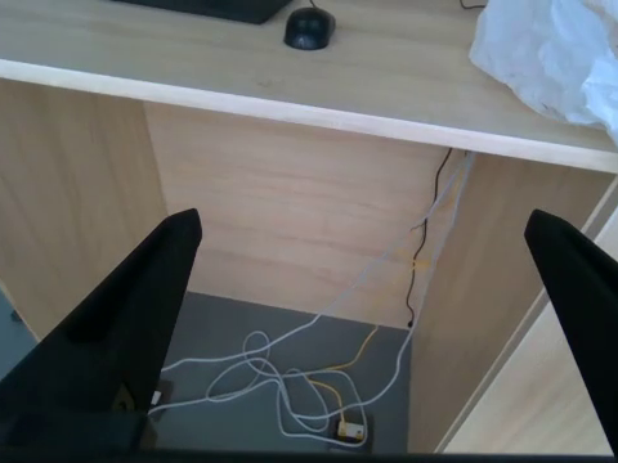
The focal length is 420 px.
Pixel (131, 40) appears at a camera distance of 17.9 inches.
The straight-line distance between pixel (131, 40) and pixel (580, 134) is 17.4 inches.
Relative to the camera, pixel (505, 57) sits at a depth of 16.0 inches.
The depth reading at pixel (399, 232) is 39.8 inches.
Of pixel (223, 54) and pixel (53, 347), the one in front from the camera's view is pixel (53, 347).
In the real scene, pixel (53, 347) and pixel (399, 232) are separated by 38.1 inches, point to point.
